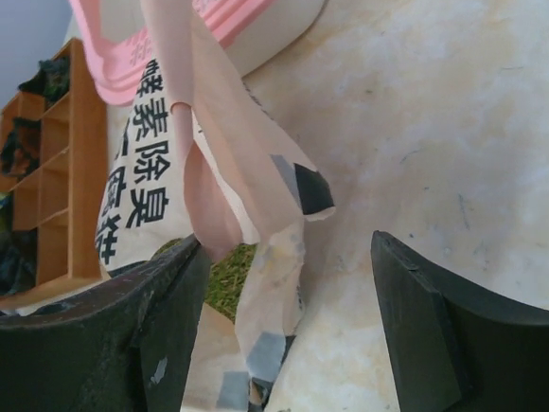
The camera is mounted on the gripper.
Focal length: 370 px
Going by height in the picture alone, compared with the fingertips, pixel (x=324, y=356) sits lower.
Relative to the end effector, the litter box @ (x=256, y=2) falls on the left.
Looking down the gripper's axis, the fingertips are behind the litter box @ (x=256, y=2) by 19.8 cm.
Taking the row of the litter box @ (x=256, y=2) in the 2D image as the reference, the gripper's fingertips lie below it.
